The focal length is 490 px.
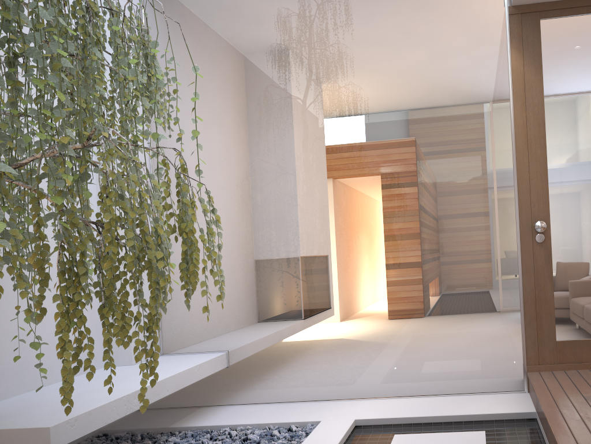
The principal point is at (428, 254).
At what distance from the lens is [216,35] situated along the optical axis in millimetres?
3440

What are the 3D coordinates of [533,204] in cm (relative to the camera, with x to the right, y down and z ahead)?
(68, -33, 326)

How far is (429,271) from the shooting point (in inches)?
131

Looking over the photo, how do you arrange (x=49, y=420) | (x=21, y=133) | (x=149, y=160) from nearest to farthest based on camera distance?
(x=21, y=133) → (x=49, y=420) → (x=149, y=160)

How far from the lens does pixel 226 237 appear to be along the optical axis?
11.3 feet

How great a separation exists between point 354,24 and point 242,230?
64.0 inches

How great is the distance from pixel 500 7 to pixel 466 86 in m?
0.56

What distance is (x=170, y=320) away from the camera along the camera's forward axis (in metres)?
3.49

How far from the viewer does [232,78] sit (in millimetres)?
3433

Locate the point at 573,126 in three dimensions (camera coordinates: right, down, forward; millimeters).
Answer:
(928, -858, 3243)

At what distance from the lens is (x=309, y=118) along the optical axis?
339cm

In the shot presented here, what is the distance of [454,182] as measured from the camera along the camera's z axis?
3311mm

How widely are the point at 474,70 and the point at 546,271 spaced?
145cm

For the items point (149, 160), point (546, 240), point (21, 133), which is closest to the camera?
point (21, 133)

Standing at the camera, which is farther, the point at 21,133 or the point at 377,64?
the point at 377,64

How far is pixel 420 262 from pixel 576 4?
199 centimetres

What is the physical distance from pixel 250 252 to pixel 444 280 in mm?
1396

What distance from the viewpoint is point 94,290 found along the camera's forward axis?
3.16 meters

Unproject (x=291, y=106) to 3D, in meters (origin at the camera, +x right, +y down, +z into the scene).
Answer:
(-1.00, -1.04, 3.40)

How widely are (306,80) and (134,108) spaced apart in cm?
180

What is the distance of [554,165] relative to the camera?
10.7 feet

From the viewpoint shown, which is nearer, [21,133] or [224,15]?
[21,133]

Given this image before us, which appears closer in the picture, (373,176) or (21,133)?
(21,133)
